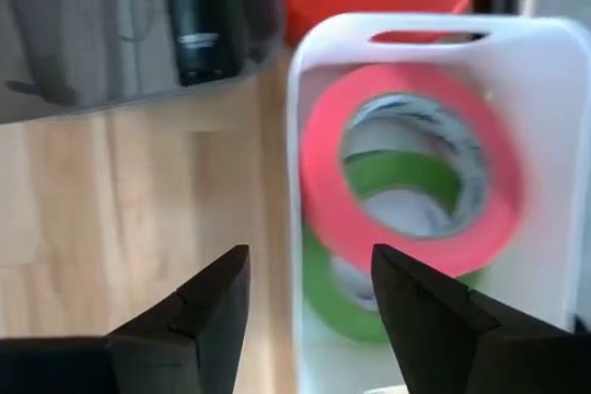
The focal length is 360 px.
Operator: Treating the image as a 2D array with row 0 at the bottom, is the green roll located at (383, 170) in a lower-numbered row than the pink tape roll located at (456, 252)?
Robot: no
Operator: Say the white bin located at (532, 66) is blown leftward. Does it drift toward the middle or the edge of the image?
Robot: the middle
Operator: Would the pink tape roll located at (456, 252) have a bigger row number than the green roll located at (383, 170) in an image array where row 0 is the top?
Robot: yes
